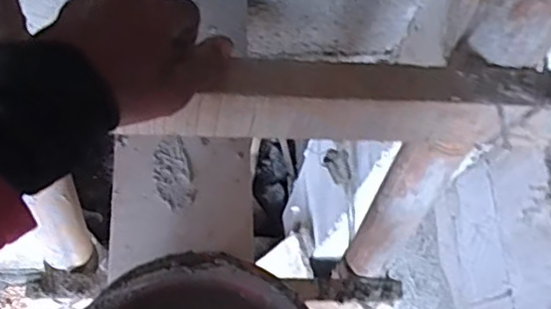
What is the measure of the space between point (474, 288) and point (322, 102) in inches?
40.18

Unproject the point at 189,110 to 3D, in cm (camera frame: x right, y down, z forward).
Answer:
(-5.9, -3.0, 41.5)

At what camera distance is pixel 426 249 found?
5.170 feet

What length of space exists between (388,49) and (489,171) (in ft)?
1.141

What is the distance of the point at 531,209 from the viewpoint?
1.062m

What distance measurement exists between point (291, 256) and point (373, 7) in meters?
1.411

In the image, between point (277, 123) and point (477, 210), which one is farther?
point (477, 210)

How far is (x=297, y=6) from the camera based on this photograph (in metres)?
0.902

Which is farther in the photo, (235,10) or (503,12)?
(235,10)

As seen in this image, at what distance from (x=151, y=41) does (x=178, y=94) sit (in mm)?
36

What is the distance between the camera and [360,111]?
42.8 cm

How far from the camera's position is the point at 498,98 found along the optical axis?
1.427 feet

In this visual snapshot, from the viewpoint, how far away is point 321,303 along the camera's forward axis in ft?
2.610

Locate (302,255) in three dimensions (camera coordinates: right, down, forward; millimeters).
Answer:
(95, 357, 2159)

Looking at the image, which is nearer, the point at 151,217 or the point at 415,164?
the point at 415,164

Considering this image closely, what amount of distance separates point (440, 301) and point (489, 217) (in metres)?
0.363

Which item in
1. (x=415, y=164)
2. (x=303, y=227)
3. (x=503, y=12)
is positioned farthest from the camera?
(x=303, y=227)

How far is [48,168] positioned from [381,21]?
74.2cm

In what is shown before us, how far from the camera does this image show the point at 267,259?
7.704 ft

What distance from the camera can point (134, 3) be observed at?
0.370 m

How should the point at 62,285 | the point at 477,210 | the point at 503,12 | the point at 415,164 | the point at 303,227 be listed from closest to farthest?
the point at 503,12 → the point at 415,164 → the point at 62,285 → the point at 477,210 → the point at 303,227

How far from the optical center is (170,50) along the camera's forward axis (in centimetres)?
37.5

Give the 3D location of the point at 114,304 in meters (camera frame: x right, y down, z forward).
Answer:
(-0.143, 0.134, 0.535)
